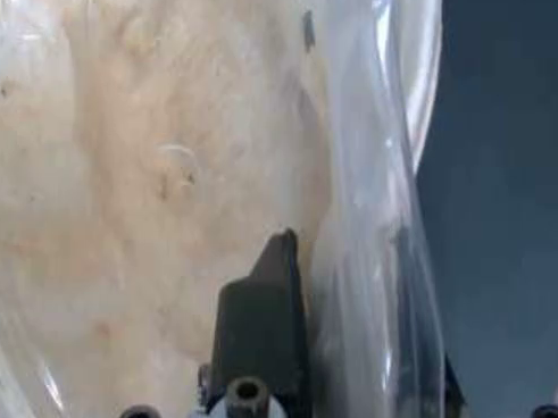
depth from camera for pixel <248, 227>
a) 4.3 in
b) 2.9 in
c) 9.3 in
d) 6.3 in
d) 6.3 in
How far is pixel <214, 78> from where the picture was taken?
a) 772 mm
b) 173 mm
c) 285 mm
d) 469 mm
b) 173 mm
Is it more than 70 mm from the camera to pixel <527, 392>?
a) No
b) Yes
b) Yes
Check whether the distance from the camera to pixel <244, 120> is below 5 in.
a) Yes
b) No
b) No
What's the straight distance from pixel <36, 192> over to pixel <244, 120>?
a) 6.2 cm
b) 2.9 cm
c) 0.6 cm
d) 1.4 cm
a) 6.2 cm
